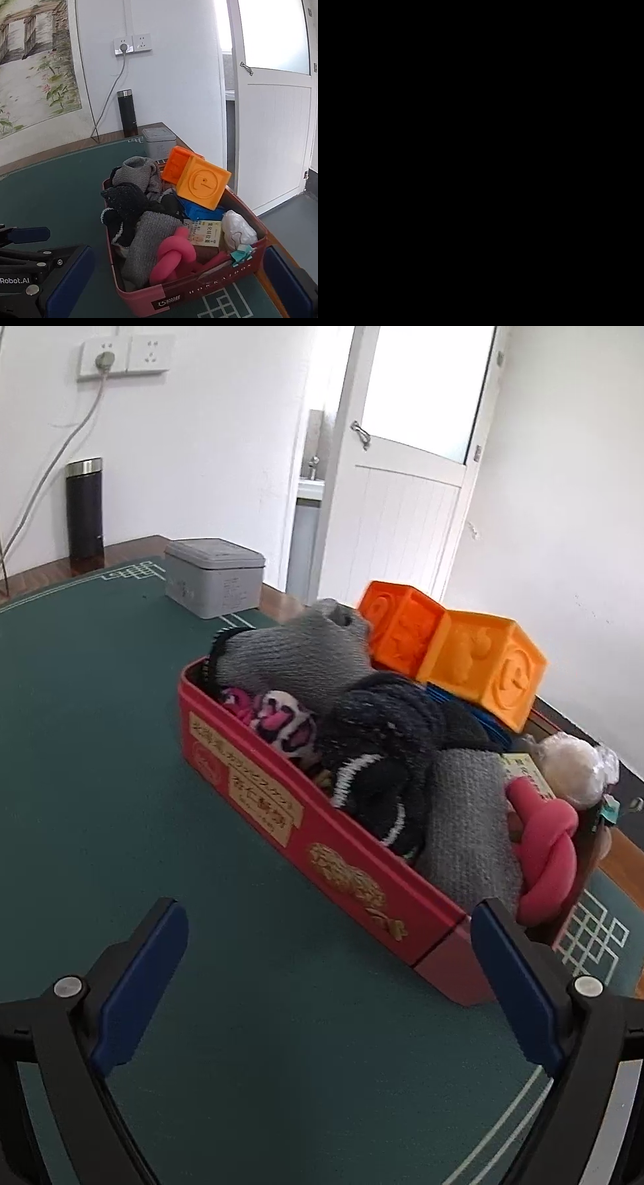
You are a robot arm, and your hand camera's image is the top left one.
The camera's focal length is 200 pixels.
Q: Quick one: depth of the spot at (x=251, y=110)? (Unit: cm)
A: 96.2 centimeters
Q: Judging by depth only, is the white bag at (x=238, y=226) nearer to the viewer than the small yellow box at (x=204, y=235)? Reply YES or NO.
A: YES
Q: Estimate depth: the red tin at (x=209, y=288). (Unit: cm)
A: 18.4 centimeters
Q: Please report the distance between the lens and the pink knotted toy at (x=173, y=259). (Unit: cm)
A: 17.3 centimeters
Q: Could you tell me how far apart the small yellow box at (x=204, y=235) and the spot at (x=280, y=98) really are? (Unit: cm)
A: 112.4 centimeters
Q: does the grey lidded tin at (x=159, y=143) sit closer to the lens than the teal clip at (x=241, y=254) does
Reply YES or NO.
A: NO
